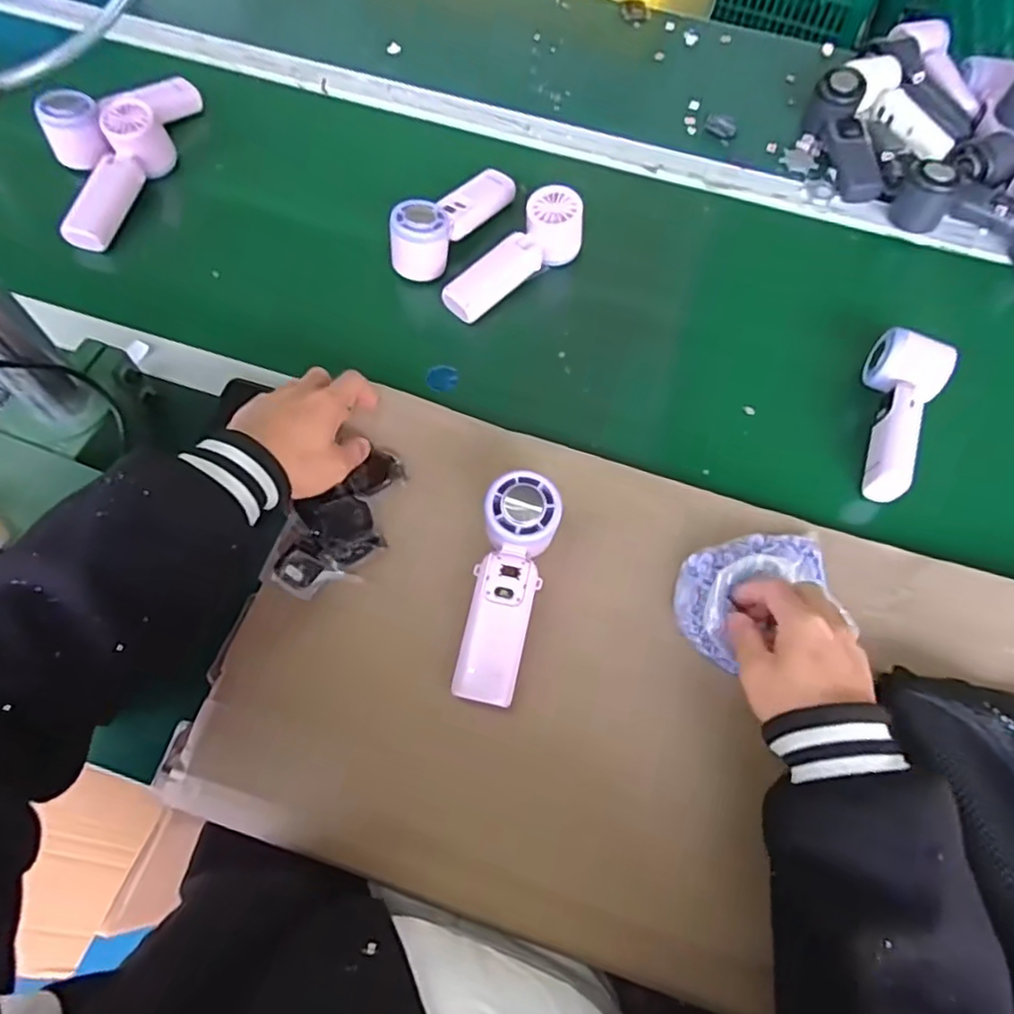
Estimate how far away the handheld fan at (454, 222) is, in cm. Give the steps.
Opposite edges: (497, 170), (397, 275)
True size ≈ 14.6 cm
Size in pixels = √((497 − 397)² + (275 − 170)²) = 145 px
Focal length ≈ 650 px
Distance = focal length × true size / size in pixels = 650 × 14.6 / 145 = 65.4 cm
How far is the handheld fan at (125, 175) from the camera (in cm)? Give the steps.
Opposite edges: (145, 101), (91, 252)
True size ≈ 16.1 cm
Size in pixels = √((145 − 91)² + (252 − 101)²) = 160 px
Distance = focal length × true size / size in pixels = 650 × 16.1 / 160 = 65.4 cm
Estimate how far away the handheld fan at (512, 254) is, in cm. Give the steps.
Opposite edges: (580, 195), (462, 322)
True size ≈ 16.9 cm
Size in pixels = √((580 − 462)² + (322 − 195)²) = 173 px
Distance = focal length × true size / size in pixels = 650 × 16.9 / 173 = 63.5 cm
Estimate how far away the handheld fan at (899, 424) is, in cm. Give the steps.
Opposite edges: (924, 335), (862, 498)
True size ≈ 15.4 cm
Size in pixels = √((924 − 862)² + (498 − 335)²) = 174 px
Distance = focal length × true size / size in pixels = 650 × 15.4 / 174 = 57.5 cm
